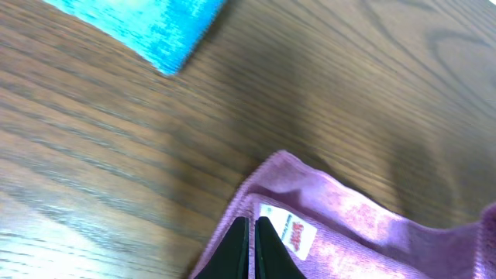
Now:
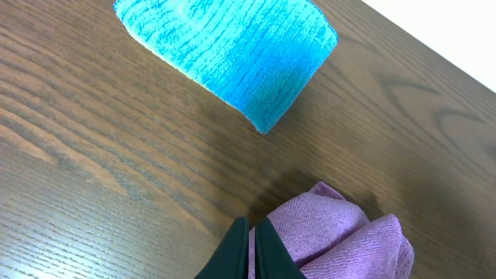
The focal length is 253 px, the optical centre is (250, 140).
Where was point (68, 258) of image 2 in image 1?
out of view
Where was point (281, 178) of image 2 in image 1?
[214, 144]
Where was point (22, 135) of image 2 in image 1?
out of view
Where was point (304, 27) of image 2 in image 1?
out of view
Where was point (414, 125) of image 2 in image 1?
[404, 54]
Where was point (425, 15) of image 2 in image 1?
out of view
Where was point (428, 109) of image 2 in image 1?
[420, 32]
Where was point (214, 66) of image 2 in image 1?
out of view
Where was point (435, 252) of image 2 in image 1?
[440, 218]
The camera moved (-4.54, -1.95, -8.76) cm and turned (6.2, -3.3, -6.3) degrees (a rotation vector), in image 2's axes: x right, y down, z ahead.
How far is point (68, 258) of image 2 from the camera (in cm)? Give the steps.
Same point in image 1: out of view, so can't triangulate
Estimated depth: about 18.3 cm
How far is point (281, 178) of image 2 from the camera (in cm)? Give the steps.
Same point in image 1: (214, 144)
Lens distortion: small
Without the rotation = (214, 144) rotated by (-6.2, 3.3, 6.3) degrees = (227, 168)
Parallax in x = 227 - 281 = -54 px
Pixels from centre = 227 - 250 = -23 px
Depth = (focal length * move right - pixels from centre * move ahead) / parallax = (253 * (-4.54) - (-23) * (-8.76)) / (-54) = (-1148.62 - 201.48) / (-54) = -1350.1 / (-54) = 25.0 cm
